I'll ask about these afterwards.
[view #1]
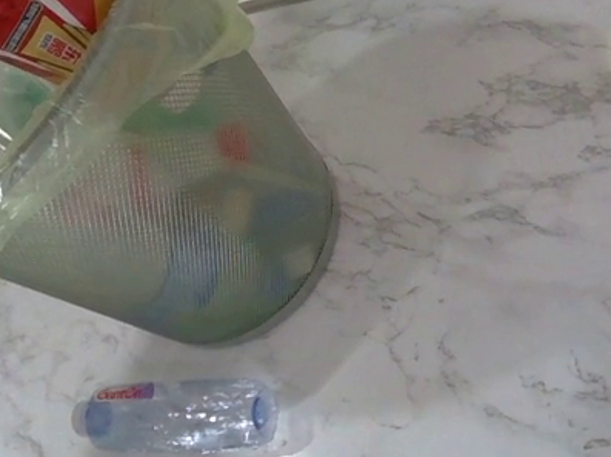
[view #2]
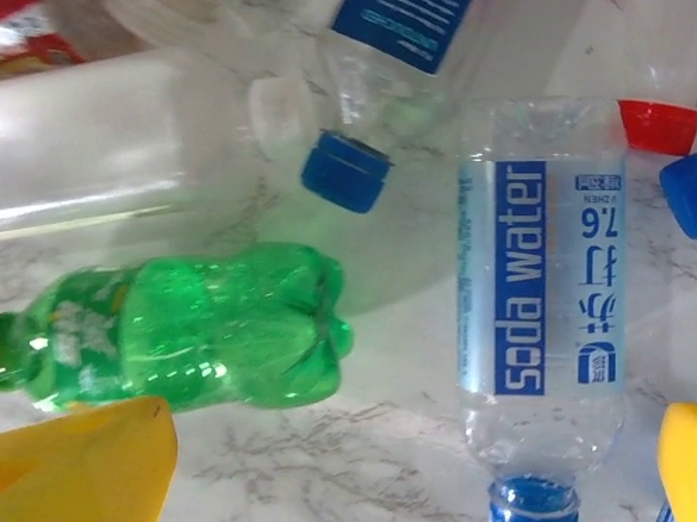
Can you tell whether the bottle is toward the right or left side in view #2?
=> right
